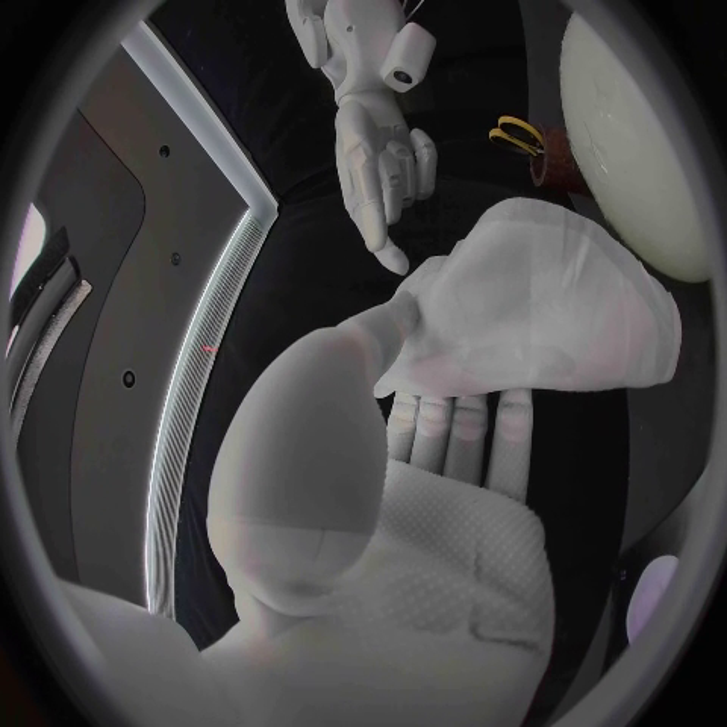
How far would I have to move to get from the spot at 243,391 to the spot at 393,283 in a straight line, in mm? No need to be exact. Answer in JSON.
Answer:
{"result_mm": 782}
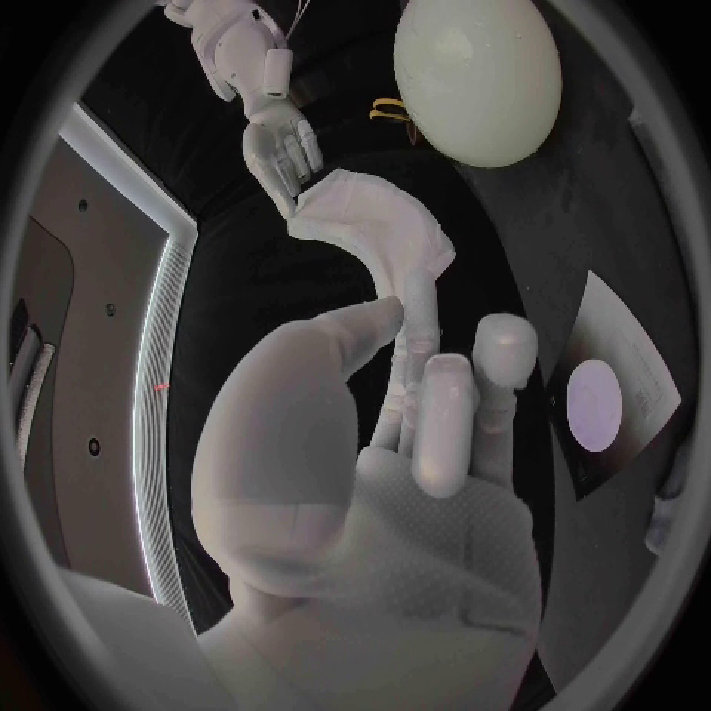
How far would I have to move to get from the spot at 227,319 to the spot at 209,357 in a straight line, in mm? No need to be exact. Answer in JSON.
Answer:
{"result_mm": 184}
